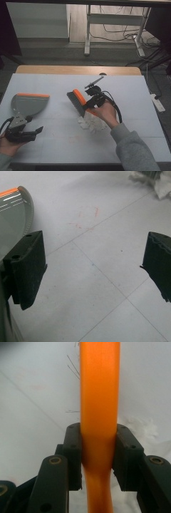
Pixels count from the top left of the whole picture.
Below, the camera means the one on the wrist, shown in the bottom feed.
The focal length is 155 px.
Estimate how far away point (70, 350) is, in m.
0.200
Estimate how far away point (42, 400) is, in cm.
20.1
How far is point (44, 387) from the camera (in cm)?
20.3
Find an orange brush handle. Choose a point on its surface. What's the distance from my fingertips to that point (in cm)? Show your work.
Where the fingertips would meet: at (94, 439), depth ≈ 11.2 cm
Orange brush handle: at (99, 406), depth ≈ 8.5 cm
Forward = object depth - fingertip depth = 8.5 - 11.2 = -2.7 cm
Right of the fingertips ≈ 0.1 cm
Down from the fingertips ≈ -2.0 cm
Total distance = sqrt(forward^2 + right^2 + down^2) = sqrt((-2.7)^2 + 0.1^2 + (-2.0)^2) = 3.4 cm
